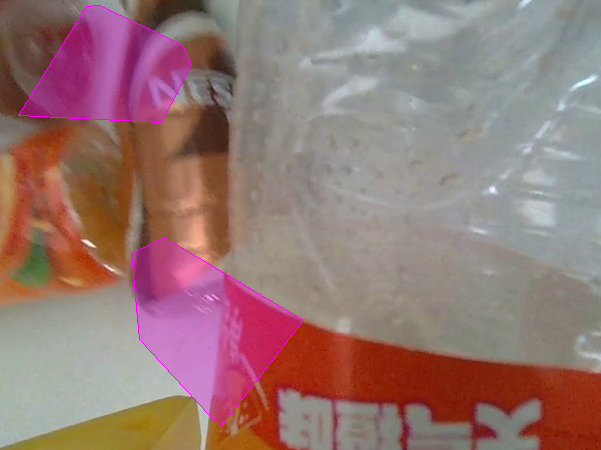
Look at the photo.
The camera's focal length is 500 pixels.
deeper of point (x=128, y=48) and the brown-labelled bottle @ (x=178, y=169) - point (x=128, y=48)
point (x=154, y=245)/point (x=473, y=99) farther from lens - point (x=154, y=245)
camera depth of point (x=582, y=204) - 118 millimeters
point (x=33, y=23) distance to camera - 203 millimeters
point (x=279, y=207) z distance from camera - 125 millimeters
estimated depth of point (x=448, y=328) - 109 millimeters
